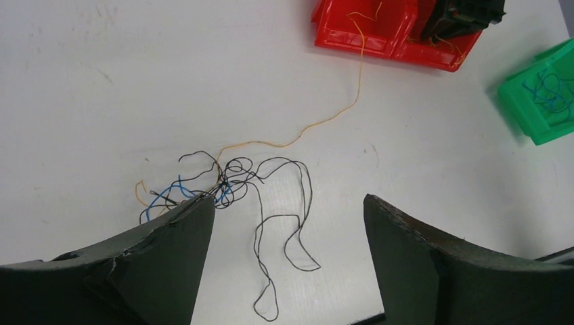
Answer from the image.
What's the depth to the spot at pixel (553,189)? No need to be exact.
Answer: Roughly 52 centimetres
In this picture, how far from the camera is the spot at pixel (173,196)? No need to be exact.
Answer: Roughly 38 centimetres
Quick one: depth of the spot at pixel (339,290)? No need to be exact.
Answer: Roughly 41 centimetres
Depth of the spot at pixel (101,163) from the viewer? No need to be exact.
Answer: Roughly 37 centimetres
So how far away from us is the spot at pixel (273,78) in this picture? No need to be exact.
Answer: Roughly 43 centimetres
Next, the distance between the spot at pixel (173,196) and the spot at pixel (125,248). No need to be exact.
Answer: Roughly 32 centimetres
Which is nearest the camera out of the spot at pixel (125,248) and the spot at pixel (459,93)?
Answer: The spot at pixel (125,248)
